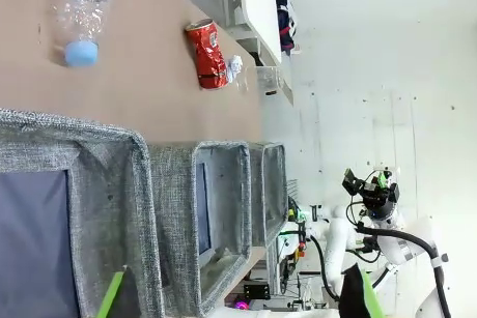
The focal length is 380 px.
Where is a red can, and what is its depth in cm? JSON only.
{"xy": [202, 33], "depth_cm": 61.3}
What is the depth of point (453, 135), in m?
3.119
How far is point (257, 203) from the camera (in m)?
0.765
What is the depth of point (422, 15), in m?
2.852
